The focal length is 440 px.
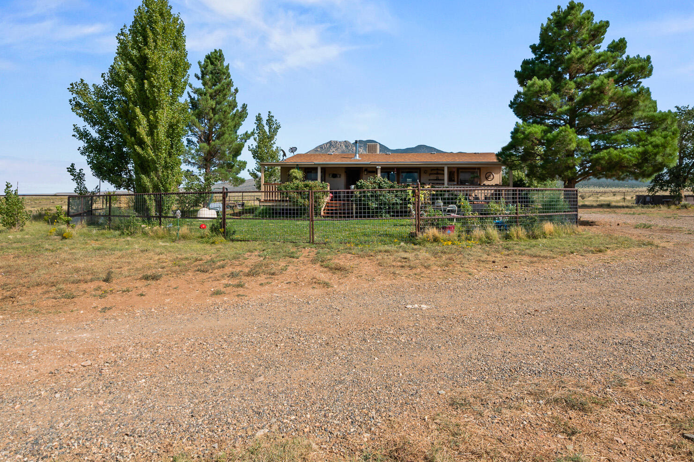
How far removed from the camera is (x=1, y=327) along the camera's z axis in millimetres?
6044

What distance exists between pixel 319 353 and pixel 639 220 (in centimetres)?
2143

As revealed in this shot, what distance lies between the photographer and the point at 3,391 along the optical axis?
4.12m

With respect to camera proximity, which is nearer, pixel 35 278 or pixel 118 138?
pixel 35 278

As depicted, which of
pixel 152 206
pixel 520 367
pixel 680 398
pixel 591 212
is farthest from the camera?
pixel 591 212

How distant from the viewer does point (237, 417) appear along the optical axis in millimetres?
3498

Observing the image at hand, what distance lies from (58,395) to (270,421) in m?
2.00

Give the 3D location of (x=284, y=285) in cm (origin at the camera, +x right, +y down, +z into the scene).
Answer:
(-113, 98, 817)

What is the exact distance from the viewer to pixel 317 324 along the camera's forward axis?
5.90 m

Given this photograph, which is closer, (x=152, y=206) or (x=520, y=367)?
(x=520, y=367)

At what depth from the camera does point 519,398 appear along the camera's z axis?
3.70 metres

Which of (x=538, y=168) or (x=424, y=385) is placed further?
(x=538, y=168)

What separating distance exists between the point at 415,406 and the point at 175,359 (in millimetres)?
2610

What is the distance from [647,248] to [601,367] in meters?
9.41

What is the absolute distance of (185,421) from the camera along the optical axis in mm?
3465

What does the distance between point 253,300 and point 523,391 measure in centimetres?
458

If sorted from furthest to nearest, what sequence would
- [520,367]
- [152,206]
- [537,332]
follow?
1. [152,206]
2. [537,332]
3. [520,367]

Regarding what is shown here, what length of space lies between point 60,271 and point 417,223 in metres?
8.70

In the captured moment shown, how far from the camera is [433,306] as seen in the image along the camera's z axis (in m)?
6.65

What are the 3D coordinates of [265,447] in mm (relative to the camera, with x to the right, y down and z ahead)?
(-538, 1428, 3062)

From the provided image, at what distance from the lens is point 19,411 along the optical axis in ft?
12.2

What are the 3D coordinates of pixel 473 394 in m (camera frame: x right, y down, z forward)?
(1.08, 1.37, 3.81)

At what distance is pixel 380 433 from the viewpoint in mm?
3246
